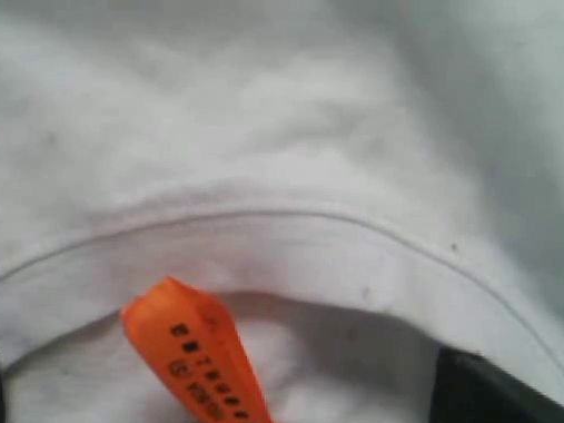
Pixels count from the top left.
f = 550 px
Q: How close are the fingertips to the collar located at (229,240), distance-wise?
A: roughly 3.2 centimeters
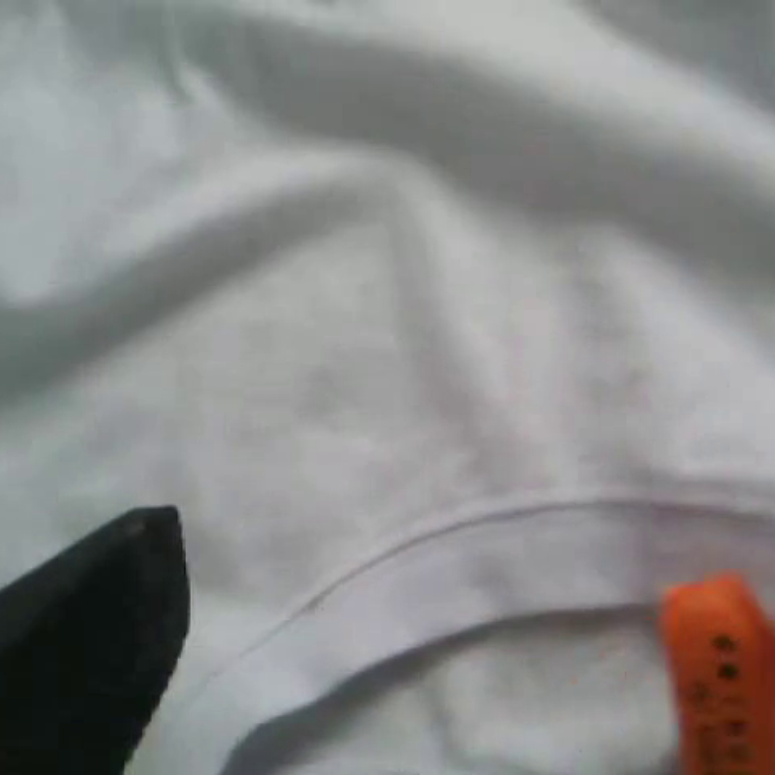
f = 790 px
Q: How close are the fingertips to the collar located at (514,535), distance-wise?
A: roughly 3.9 centimeters
